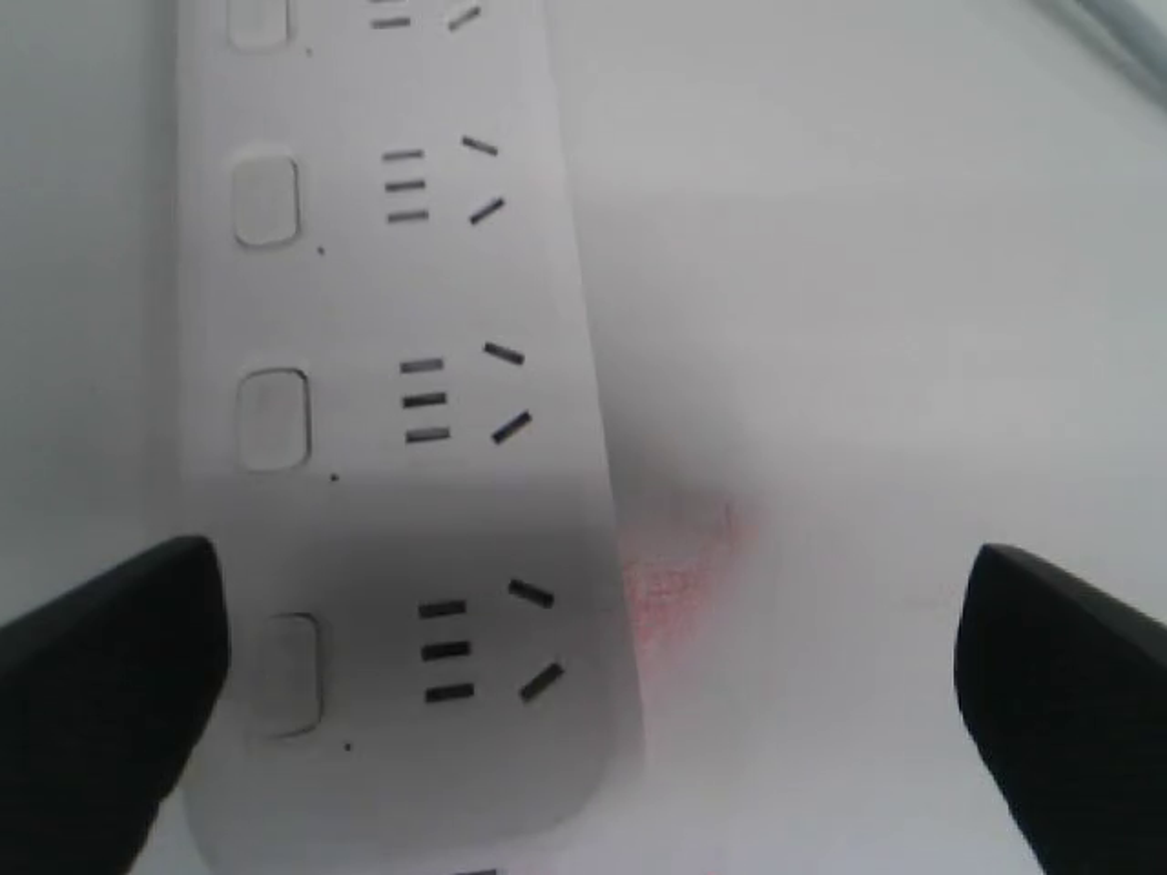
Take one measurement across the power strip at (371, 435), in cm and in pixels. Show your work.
Physical size ≈ 7.3 cm
Edges: (179, 438), (602, 433)
Apparent size = √((602 − 179)² + (438 − 433)²) = 423 px
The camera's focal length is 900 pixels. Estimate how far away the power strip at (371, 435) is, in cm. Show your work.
Distance from the camera = focal length × physical size ÷ apparent size = 900 × 7.3 ÷ 423 = 15.5 cm
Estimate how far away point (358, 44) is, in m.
0.178
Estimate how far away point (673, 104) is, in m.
0.211
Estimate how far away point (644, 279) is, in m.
0.199
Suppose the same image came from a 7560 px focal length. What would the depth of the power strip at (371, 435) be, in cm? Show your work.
Distance from the camera = focal length × physical size ÷ apparent size = 7560 × 7.3 ÷ 423 = 130.5 cm
